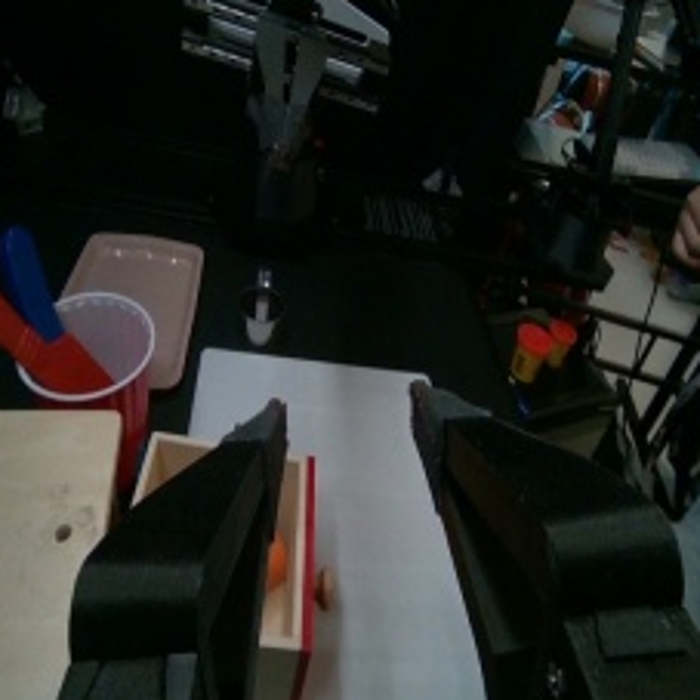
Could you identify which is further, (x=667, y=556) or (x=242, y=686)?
(x=242, y=686)

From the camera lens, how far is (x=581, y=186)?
733 millimetres

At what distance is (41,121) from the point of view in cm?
71.3

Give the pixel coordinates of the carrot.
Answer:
(275, 565)

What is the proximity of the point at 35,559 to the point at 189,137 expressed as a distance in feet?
1.989

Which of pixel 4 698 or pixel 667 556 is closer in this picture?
pixel 667 556

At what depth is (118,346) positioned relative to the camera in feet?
1.301

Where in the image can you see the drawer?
(291, 605)

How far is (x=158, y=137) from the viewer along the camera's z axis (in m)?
0.744

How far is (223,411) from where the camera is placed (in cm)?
46.3

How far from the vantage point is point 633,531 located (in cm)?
7.4

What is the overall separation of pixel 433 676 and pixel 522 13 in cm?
66.8

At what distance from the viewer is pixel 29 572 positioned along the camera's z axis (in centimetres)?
24.7

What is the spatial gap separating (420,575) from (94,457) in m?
0.258

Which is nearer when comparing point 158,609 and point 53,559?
point 158,609

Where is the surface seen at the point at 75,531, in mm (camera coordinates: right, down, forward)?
(-152, 76, 265)

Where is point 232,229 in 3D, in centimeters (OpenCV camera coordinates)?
(-15.3, -11.8, 62.7)

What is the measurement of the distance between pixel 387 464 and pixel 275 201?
317 mm

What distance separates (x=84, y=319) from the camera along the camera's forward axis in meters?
0.383
